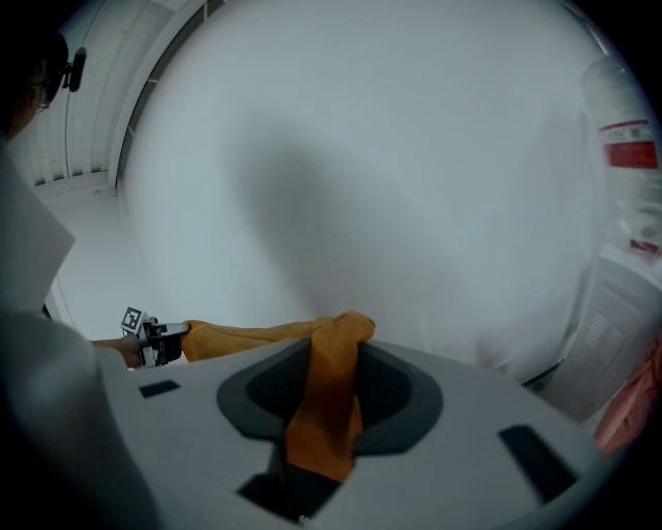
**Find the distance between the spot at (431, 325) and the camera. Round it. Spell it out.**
Thirty-seven centimetres.

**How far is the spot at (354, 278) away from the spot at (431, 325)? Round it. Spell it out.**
Twenty-six centimetres.

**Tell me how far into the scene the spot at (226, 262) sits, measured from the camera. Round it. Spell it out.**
Fifty-one centimetres.

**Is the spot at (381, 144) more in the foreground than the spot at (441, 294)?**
Yes.

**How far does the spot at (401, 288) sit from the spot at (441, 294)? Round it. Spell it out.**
Ten centimetres.

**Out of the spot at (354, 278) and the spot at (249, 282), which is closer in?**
The spot at (354, 278).

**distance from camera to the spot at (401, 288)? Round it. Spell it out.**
Thirty-six centimetres.

